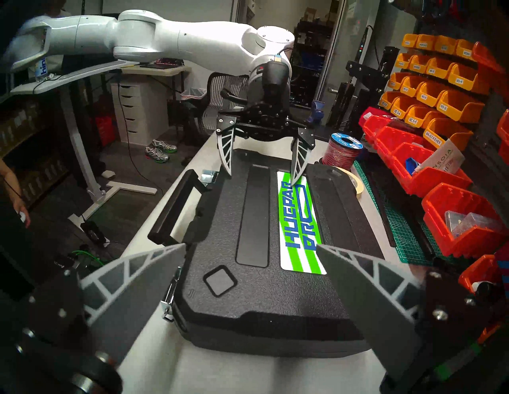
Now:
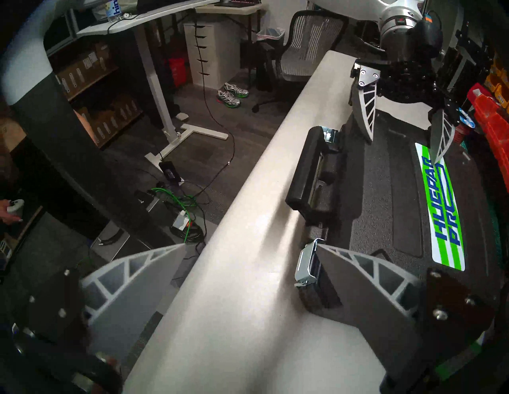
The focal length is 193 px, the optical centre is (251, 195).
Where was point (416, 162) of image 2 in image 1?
[273, 187]
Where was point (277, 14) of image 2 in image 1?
[200, 76]
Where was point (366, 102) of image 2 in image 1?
[223, 145]
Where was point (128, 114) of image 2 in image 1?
[53, 174]
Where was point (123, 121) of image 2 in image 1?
[48, 182]
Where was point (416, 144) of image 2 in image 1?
[278, 172]
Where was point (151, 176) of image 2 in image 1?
[77, 238]
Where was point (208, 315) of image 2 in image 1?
hidden
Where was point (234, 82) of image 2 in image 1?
[162, 139]
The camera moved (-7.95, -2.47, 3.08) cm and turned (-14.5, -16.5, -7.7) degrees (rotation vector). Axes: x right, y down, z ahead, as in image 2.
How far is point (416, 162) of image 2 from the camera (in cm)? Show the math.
Same point in image 1: (273, 187)
Lens distortion: too large to triangulate
Depth ≈ 18.9 cm
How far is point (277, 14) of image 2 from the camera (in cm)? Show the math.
Same point in image 1: (200, 76)
Lens distortion: too large to triangulate
Depth ≈ 168.0 cm
